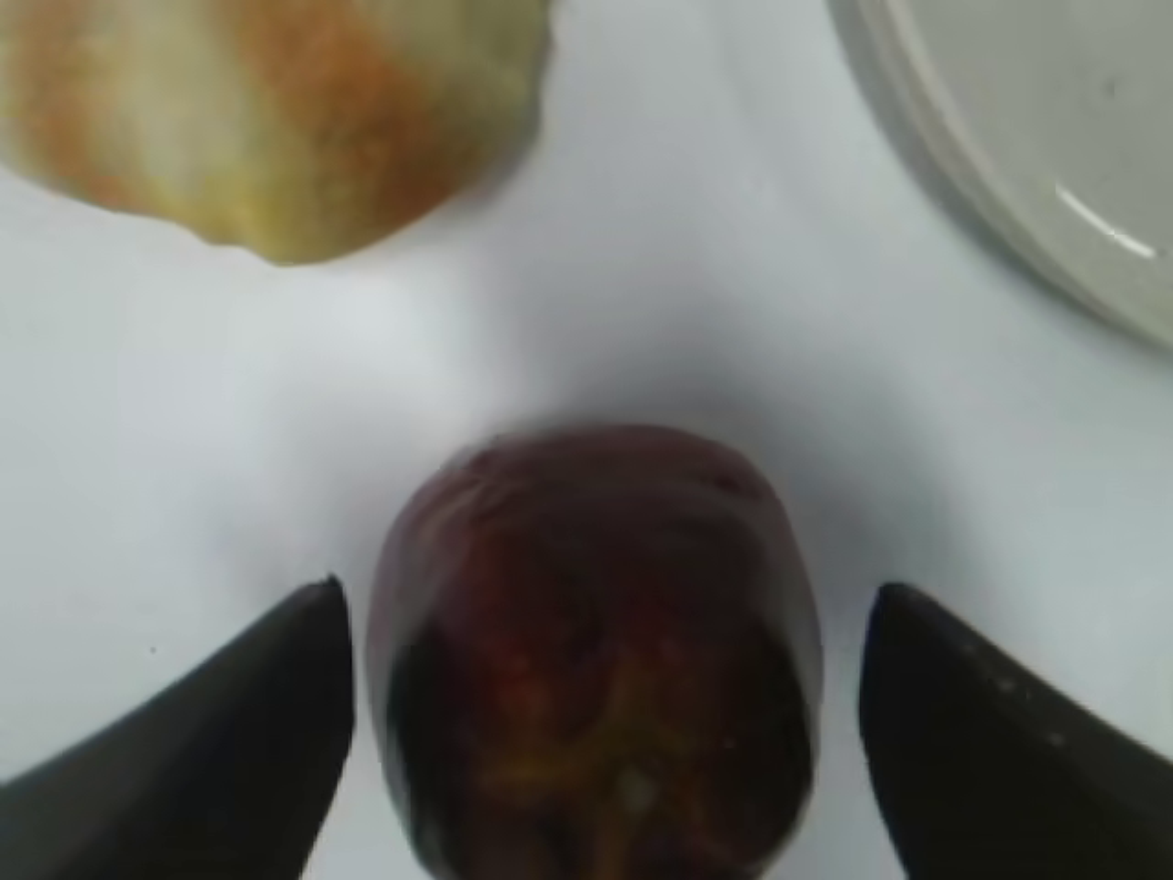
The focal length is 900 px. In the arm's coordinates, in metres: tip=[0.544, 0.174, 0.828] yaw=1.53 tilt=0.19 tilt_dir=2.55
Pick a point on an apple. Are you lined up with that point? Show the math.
Apple: pixel (594, 644)
Going straight down, the gripper lands at: (603, 647)
Error right in the picture ≈ -0.004 m
Error up in the picture ≈ 0.014 m
Picture right, in the arm's axes = (cos(yaw), sin(yaw)) = (cos(1.53), sin(1.53)) = (0.041, 0.999)
Picture up, in the arm's axes = (-sin(yaw), cos(yaw)) = (-0.999, 0.041)
Move = error right × picture right + error up × picture up = -0.004 × (0.041, 0.999) + 0.014 × (-0.999, 0.041) = (-0.014, -0.003) m
New position = tip + move = (0.544, 0.174) + (-0.014, -0.003) = (0.530, 0.171) m
Length of the move = √((-0.014)² + (-0.003)²) = 0.014 m
Lined up (within 0.02 m)? 0.014 < 0.02, so yes
